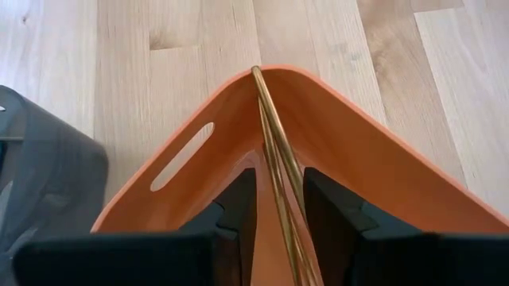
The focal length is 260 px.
how much sideways and how much vertical for the gripper to target the orange container at 343,144
a. right 1.7 inches / up 0.0 inches
b. left 1.7 inches / up 0.0 inches
-> a
How much farther forward along the gripper's axis is the orange container at 343,144 than the fingertips?
a. 7.5 inches
b. 1.0 inches
c. 3.8 inches
d. 1.9 inches
-> d
